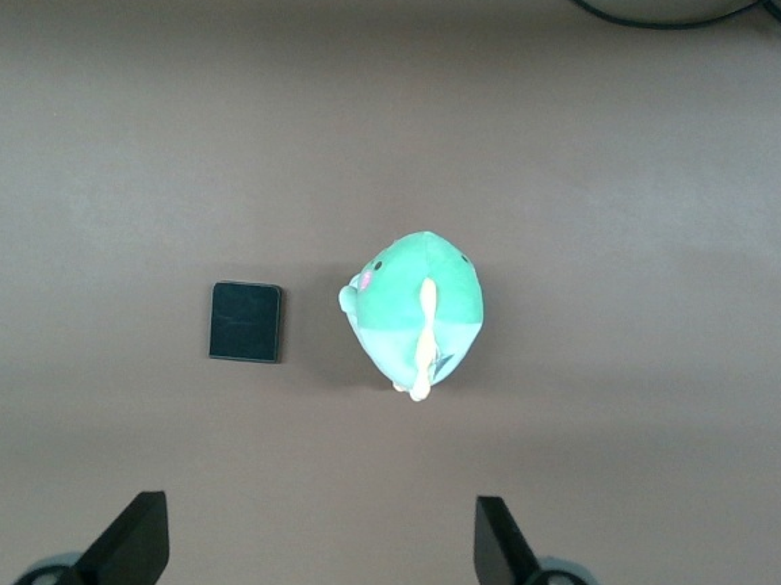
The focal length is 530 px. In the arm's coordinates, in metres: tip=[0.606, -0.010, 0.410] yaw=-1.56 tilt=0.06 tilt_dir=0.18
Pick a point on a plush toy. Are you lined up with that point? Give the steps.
Plush toy: pixel (413, 305)
Going straight down, the gripper lands at: (351, 348)
Offset right in the picture ≈ 0.051 m
Offset up in the picture ≈ 0.053 m
Picture right, in the arm's axes = (cos(yaw), sin(yaw)) = (cos(-1.56), sin(-1.56)) = (0.011, -1.000)
Picture up, in the arm's axes = (-sin(yaw), cos(yaw)) = (1.000, 0.011)
Move = offset right * picture right + offset up * picture up = 0.051 * (0.011, -1.000) + 0.053 * (1.000, 0.011) = (0.054, -0.050) m
Target = tip + move = (0.606, -0.010) + (0.054, -0.050) = (0.660, -0.060) m
Distance to move = sqrt(0.054^2 + (-0.050)^2) = 0.074 m
Lined up (within 0.02 m)? 0.074 >= 0.02, so no
